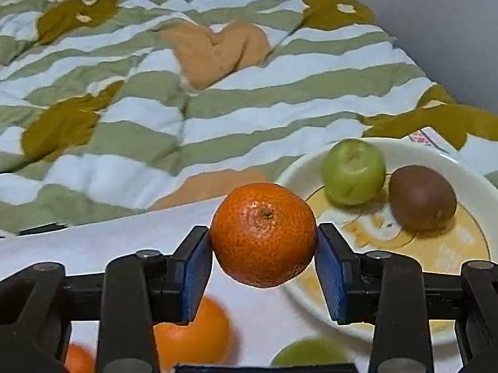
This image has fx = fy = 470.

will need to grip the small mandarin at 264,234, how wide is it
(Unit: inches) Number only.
1.3

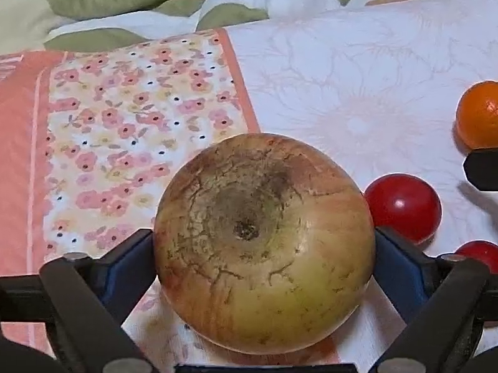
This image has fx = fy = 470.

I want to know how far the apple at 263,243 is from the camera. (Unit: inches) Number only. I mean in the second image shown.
4.8

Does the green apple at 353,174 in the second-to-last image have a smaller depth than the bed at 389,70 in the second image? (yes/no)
No

